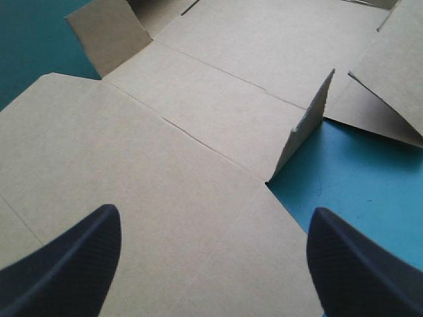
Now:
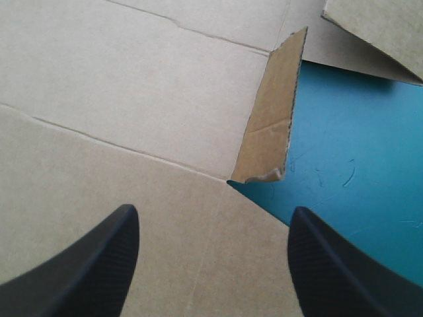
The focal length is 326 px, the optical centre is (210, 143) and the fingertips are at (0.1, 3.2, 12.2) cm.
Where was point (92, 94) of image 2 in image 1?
[200, 114]
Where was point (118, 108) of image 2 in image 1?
[211, 124]
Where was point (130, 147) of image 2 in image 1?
[209, 146]
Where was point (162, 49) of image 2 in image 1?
[251, 102]
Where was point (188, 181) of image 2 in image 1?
[239, 175]
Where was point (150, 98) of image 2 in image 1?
[233, 123]
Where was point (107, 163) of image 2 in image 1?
[191, 151]
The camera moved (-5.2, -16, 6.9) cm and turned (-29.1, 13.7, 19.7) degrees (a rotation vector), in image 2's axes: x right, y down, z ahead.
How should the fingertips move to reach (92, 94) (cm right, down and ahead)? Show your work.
In image 1: (200, 114)
Lens distortion: small
Without the rotation = (200, 114) rotated by (29.1, -13.7, -19.7) degrees = (64, -59)
Parallax in y = -59 - 94 = -153 px
Pixels from centre = -59 - 143 = -202 px
Depth = (focal length * move down - pixels from centre * move ahead) / parallax = (326 * (-16) - (-202) * 6.9) / (-153) = (-5216 - (-1393.8)) / (-153) = -3822.2 / (-153) = 25.0 cm
Right of the camera = (x - centre x) * depth / focal length = (92 - 210) * 25.0 / 326 = -9.0 cm
Down from the camera = (y - centre y) * depth / focal length = (94 - 143) * 25.0 / 326 = -3.8 cm
Offset = (right, down, depth) - fingertips = (-9.0, -3.8, 25.0) - (0.1, 3.2, 12.2) = (-9.1, -7.0, 12.8) cm
Between the fingers? no
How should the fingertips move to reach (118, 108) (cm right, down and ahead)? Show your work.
In image 1: (211, 124)
Lens distortion: small
Without the rotation = (211, 124) rotated by (29.1, -13.7, -19.7) degrees = (83, -49)
Parallax in y = -49 - 108 = -157 px
Pixels from centre = -49 - 143 = -192 px
Depth = (focal length * move down - pixels from centre * move ahead) / parallax = (326 * (-16) - (-192) * 6.9) / (-157) = (-5216 - (-1324.8)) / (-157) = -3891.2 / (-157) = 24.8 cm
Right of the camera = (x - centre x) * depth / focal length = (118 - 210) * 24.8 / 326 = -7.0 cm
Down from the camera = (y - centre y) * depth / focal length = (108 - 143) * 24.8 / 326 = -2.7 cm
Offset = (right, down, depth) - fingertips = (-7.0, -2.7, 24.8) - (0.1, 3.2, 12.2) = (-7.1, -5.9, 12.6) cm
Between the fingers? no
